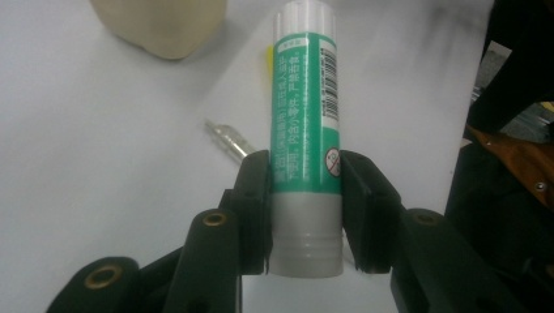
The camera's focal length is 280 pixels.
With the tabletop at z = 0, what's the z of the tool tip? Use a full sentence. The tool tip's height over the tabletop is 0.08 metres.
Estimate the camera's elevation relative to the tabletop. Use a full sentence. The lens's height over the tabletop is 0.18 metres.
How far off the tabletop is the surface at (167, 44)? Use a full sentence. The surface at (167, 44) is 0.02 metres above the tabletop.
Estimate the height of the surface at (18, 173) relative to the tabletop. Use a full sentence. The surface at (18, 173) is 0.00 metres above the tabletop.
